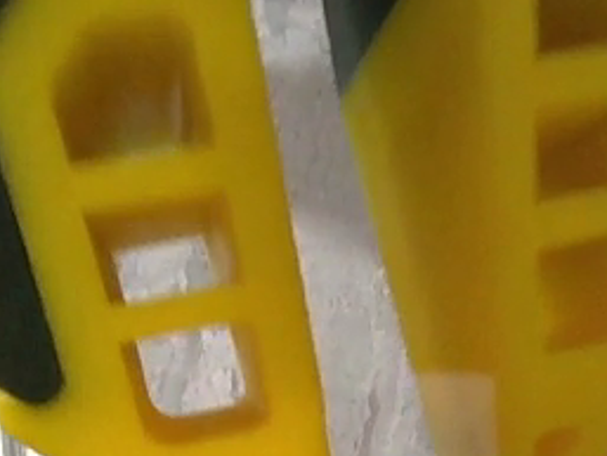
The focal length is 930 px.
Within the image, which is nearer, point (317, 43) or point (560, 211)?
point (560, 211)

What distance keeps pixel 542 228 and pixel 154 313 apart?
3.2 cm

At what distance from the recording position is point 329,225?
0.446 m

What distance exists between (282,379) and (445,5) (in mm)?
34

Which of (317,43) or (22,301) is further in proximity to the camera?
(317,43)

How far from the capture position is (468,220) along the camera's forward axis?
0.266ft

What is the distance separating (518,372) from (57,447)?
3.9cm

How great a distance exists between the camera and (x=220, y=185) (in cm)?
7.1

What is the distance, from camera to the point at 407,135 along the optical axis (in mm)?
96

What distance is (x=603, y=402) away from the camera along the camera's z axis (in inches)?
3.22

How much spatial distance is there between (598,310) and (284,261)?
31 millimetres

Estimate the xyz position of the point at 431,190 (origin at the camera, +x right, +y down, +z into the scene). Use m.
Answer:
(0.012, -0.004, 0.090)

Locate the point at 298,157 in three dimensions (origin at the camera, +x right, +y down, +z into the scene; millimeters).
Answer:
(-2, -34, 469)

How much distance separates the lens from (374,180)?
112 mm

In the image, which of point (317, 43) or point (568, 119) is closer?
point (568, 119)

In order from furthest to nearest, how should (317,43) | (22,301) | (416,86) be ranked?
1. (317,43)
2. (416,86)
3. (22,301)

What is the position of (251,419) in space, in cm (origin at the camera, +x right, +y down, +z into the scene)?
(-0.4, 1.6, 7.7)

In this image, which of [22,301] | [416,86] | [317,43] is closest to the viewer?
[22,301]

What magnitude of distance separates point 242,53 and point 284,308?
0.065 ft

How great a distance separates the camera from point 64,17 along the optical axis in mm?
66

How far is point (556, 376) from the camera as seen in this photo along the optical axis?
80 mm

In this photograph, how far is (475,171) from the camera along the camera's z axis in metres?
0.078
